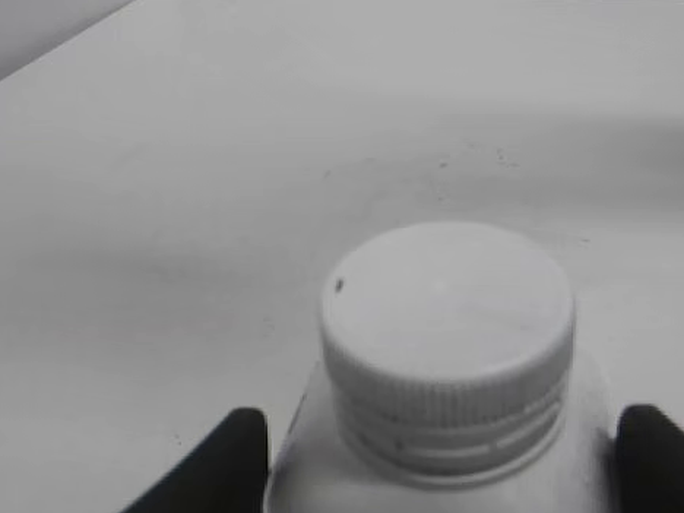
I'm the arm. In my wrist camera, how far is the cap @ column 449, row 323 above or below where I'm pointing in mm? 33 mm up.
